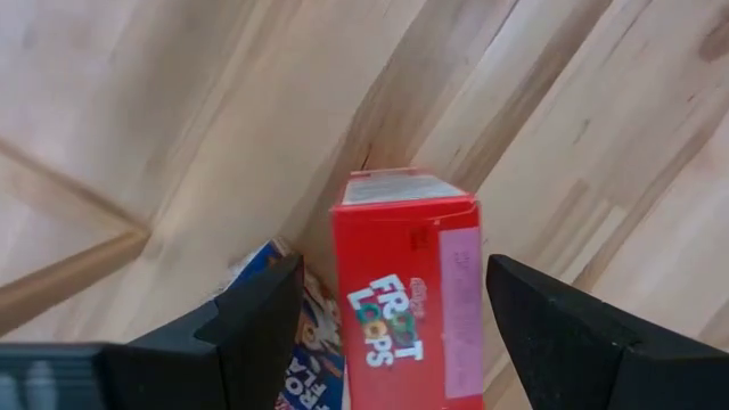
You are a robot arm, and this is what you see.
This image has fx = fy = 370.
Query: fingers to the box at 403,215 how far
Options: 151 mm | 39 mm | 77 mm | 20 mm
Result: 20 mm
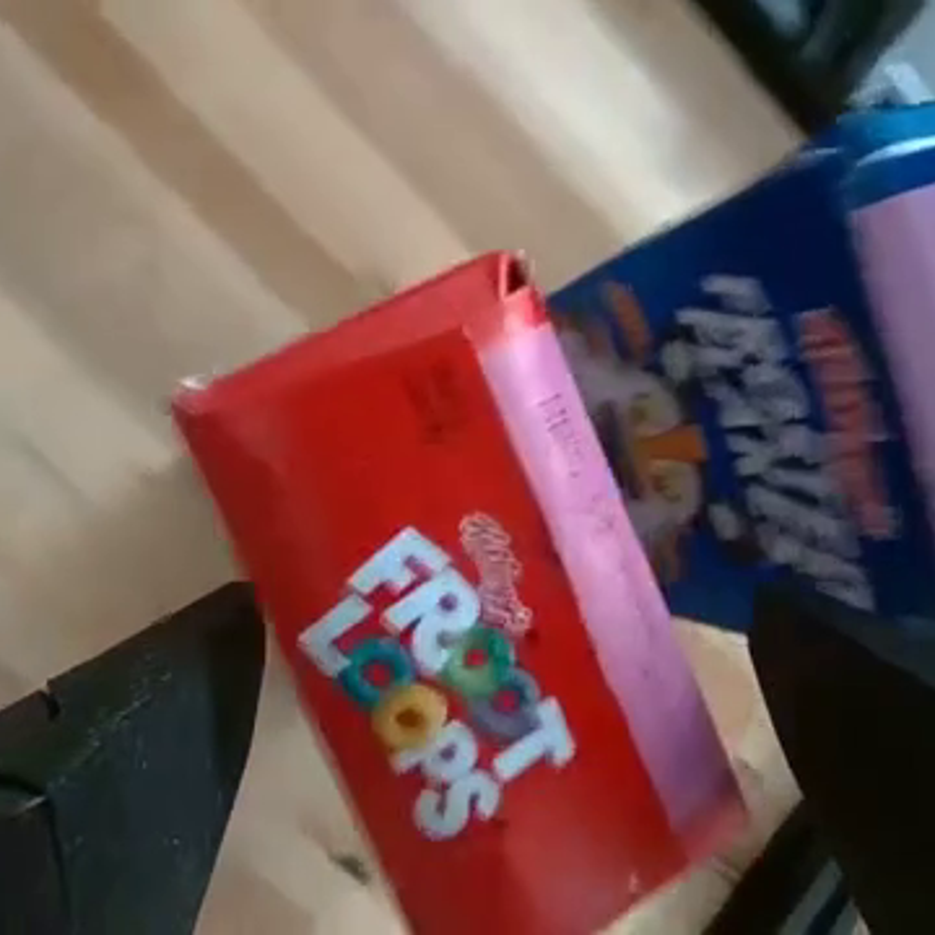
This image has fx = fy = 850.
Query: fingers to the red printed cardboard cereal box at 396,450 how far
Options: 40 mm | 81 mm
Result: 40 mm
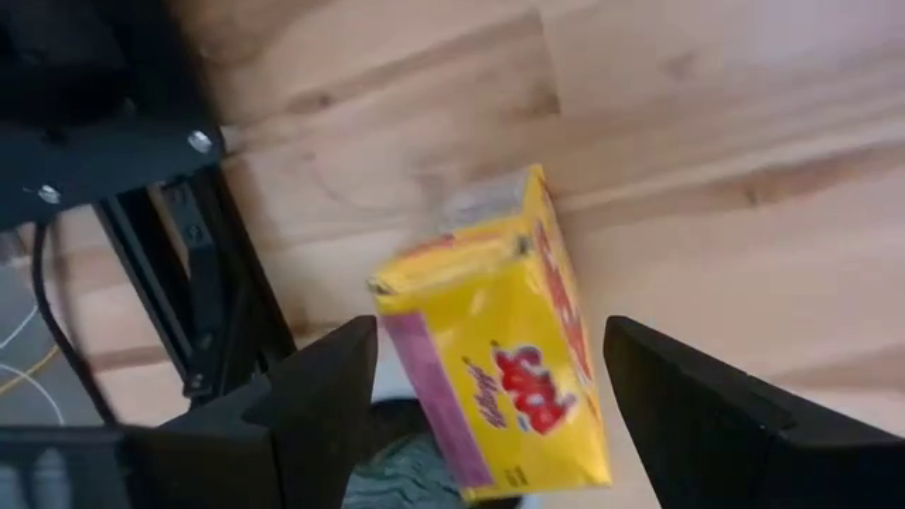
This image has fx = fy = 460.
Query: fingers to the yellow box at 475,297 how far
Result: 12 mm
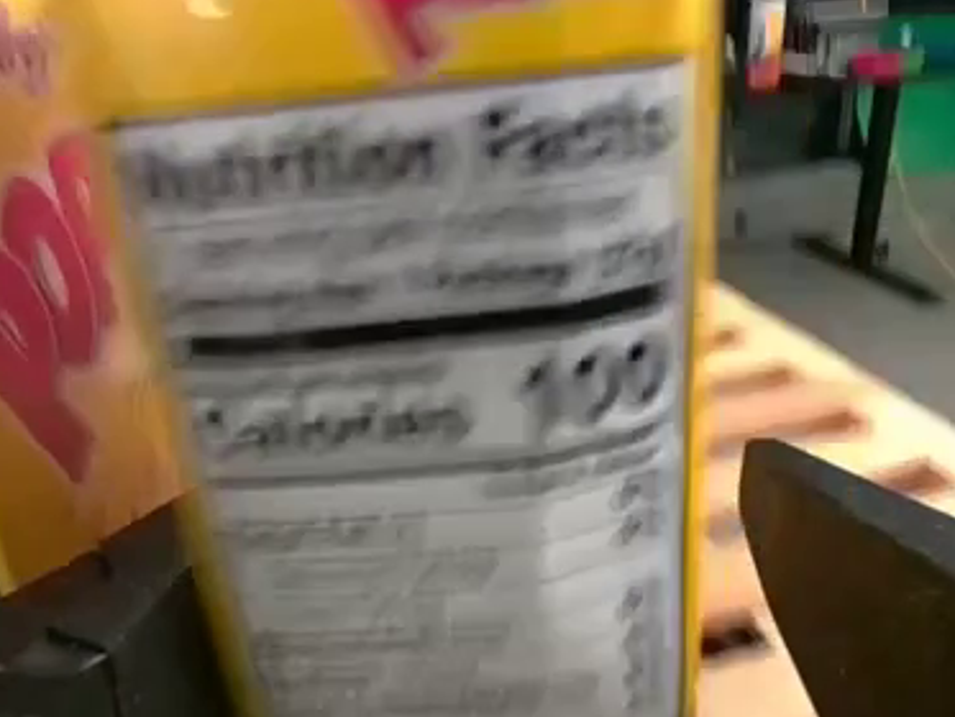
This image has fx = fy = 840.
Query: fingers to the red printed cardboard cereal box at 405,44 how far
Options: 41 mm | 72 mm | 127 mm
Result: 72 mm
